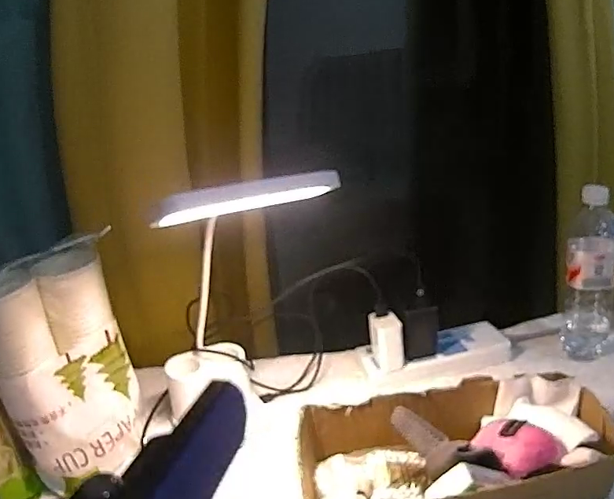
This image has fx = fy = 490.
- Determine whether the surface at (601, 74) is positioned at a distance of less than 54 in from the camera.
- Yes
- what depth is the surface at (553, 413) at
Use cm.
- About 35.7 cm
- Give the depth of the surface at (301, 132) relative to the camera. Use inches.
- About 35.8 in
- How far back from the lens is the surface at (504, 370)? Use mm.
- About 547 mm
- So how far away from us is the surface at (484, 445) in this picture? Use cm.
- About 35.1 cm
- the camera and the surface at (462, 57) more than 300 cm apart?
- No
